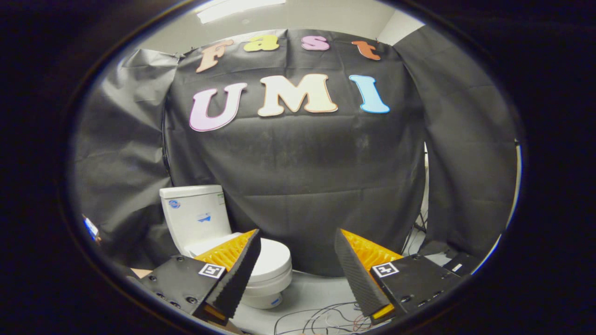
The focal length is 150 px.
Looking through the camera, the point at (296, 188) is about 516 millimeters away.
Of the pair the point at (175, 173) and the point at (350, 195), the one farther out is the point at (175, 173).
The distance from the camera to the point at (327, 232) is 531 millimeters.
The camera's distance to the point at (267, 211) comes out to 561 millimeters.
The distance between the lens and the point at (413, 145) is 420 millimeters.
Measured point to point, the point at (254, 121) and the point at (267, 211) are 386 millimeters apart.
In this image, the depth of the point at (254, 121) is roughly 488 millimeters.
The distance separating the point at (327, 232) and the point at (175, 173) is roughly 800 millimeters.
